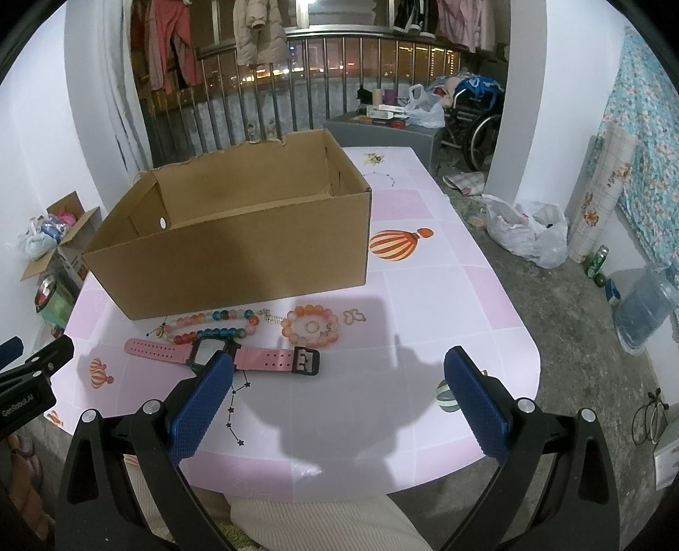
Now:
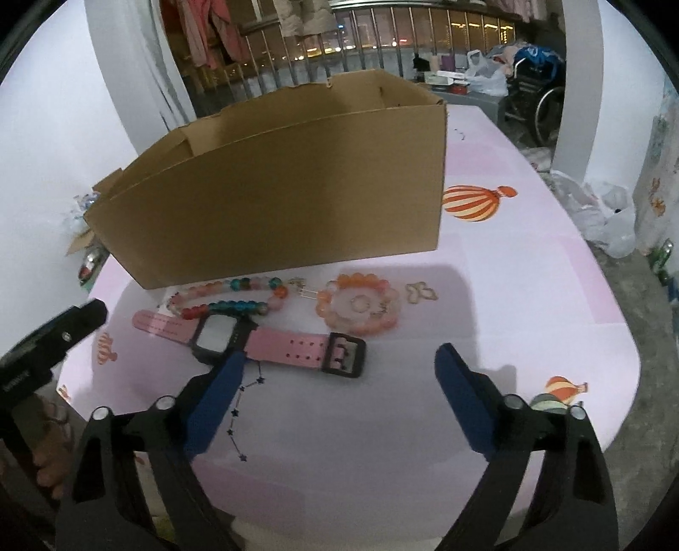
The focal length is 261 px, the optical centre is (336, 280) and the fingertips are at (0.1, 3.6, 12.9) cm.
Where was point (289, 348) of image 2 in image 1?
[266, 359]
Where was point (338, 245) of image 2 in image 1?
[292, 285]
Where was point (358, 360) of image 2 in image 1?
[315, 363]
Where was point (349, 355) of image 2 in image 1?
[308, 361]
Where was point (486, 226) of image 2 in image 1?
[404, 264]
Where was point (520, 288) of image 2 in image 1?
[431, 308]
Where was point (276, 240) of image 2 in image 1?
[248, 284]
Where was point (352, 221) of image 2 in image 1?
[303, 270]
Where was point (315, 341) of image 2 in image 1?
[284, 353]
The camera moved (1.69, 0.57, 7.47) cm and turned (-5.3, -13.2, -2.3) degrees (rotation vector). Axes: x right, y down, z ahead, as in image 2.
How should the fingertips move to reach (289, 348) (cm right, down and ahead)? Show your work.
Same point in image 1: (266, 359)
Lens distortion: too large to triangulate
Depth ≈ 15.3 cm
Right of the camera ≈ -2.9 cm
Down from the camera ≈ 4.1 cm
From the fingertips = (right, down, depth) - fingertips = (-2.9, 4.1, 15.3) - (0.1, 3.6, 12.9) = (-3.0, 0.5, 2.4) cm
Would closing now pinch that exact spot? no
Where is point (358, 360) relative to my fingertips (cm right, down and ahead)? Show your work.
Same point in image 1: (315, 363)
Lens distortion: small
Corrected for the turn = (315, 363) rotated by (5.3, 13.2, 2.3) degrees = (372, 338)
Disparity in y = 338 - 360 = -22 px
Pixels from centre = 338 - 280 = 58 px
Depth = (focal length · move down - pixels from centre · move ahead) / disparity = (261 · 0.57 - 58 · 7.47) / (-22) = (148.77 - 433.26) / (-22) = -284.49 / (-22) = 12.9 cm
Right of the camera ≈ 1.2 cm
Down from the camera ≈ 4.1 cm
From the fingertips = (right, down, depth) - fingertips = (1.2, 4.1, 12.9) - (0.1, 3.6, 12.9) = (1.1, 0.5, 0.0) cm
Would closing now pinch that exact spot? yes
